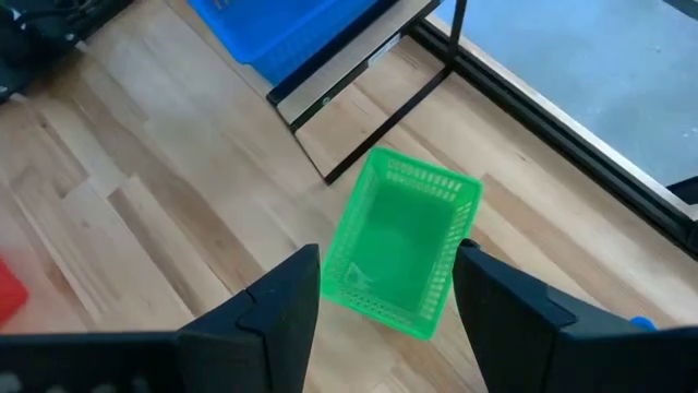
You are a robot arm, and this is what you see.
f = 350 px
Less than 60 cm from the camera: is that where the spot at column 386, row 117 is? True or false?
True
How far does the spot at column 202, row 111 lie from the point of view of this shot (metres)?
0.451 m
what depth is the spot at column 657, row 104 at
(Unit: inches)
50.9 in
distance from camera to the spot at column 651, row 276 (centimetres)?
34.9 cm
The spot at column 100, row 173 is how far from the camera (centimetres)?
44.0 cm
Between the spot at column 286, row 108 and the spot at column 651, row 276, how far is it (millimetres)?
385 mm
